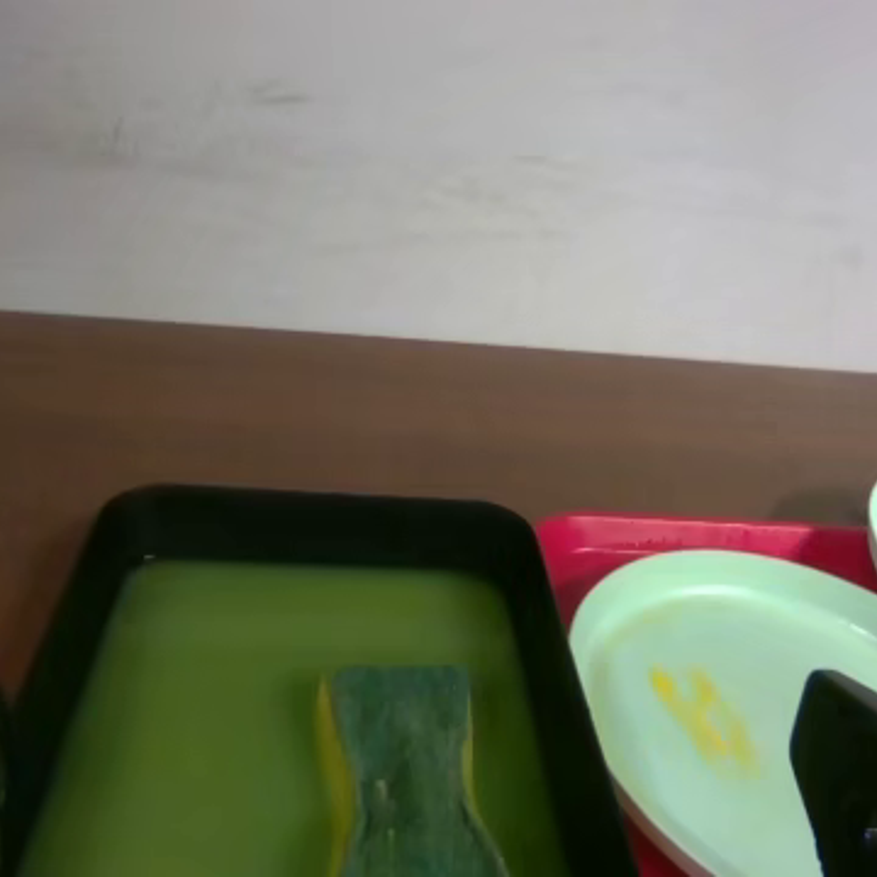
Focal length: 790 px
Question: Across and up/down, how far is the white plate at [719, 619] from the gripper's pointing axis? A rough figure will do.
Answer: 6 inches to the right; 6 inches down

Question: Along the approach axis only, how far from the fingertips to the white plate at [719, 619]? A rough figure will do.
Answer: 9 inches

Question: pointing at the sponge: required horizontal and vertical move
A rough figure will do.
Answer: 0 inches to the left; 5 inches down

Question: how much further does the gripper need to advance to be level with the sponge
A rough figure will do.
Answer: 5 inches

